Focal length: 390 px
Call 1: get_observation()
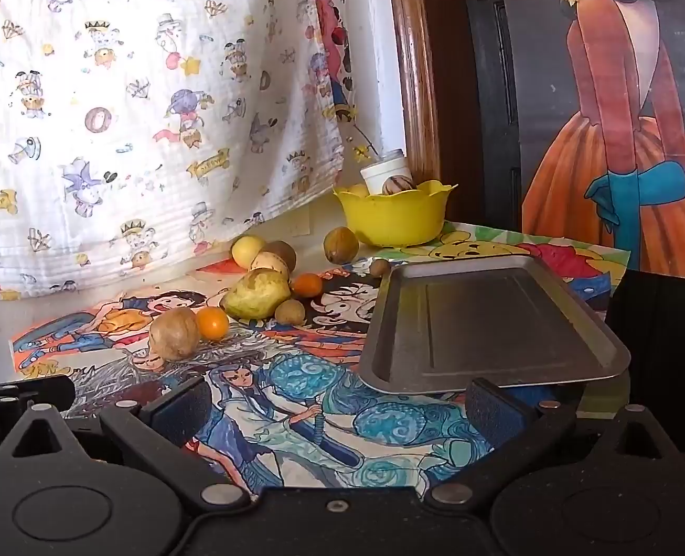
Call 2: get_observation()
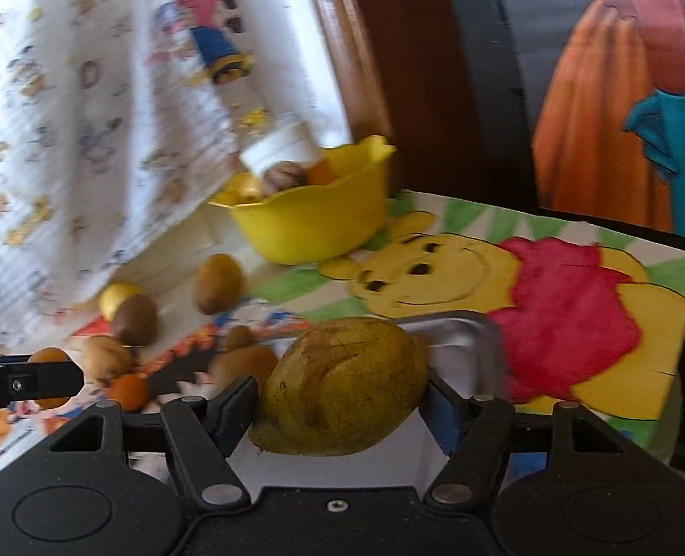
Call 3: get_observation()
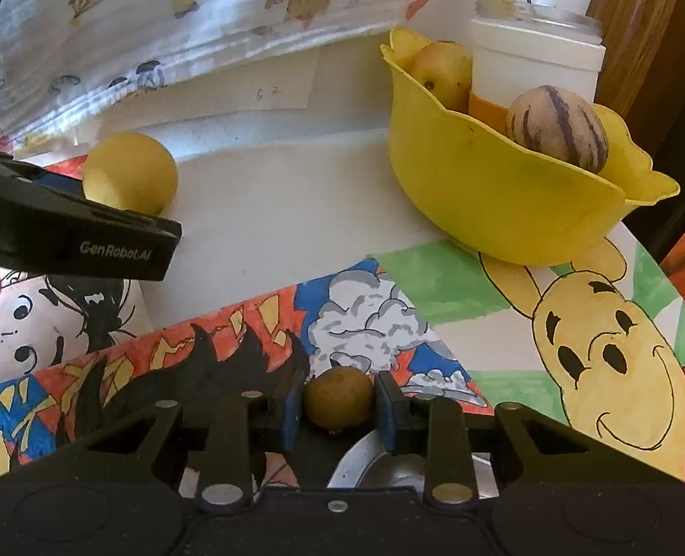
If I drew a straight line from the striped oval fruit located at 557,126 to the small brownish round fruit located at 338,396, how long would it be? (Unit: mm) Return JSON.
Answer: {"answer_mm": 142}
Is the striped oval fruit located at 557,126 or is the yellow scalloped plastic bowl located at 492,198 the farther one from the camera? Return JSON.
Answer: {"answer": "yellow scalloped plastic bowl"}
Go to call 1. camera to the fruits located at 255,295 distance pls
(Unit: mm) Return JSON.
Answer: {"answer_mm": 384}
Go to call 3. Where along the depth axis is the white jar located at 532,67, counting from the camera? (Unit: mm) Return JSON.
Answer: {"answer_mm": 161}
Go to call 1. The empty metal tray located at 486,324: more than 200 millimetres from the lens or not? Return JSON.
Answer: {"answer": true}
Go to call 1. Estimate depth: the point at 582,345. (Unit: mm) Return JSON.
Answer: {"answer_mm": 270}
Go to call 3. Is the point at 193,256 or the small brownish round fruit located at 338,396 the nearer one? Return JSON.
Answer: {"answer": "small brownish round fruit located at 338,396"}
